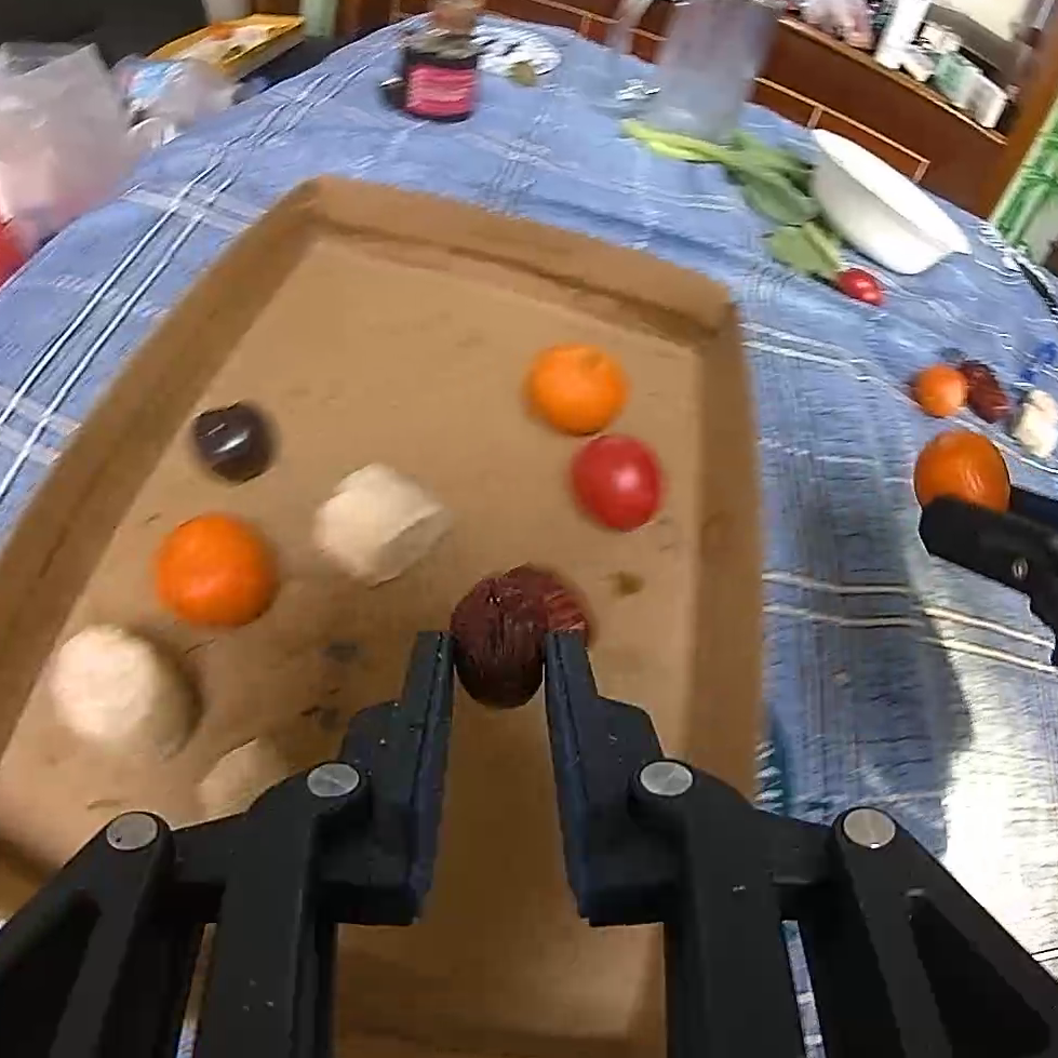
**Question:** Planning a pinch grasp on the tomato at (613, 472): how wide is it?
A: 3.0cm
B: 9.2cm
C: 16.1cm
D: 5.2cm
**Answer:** A

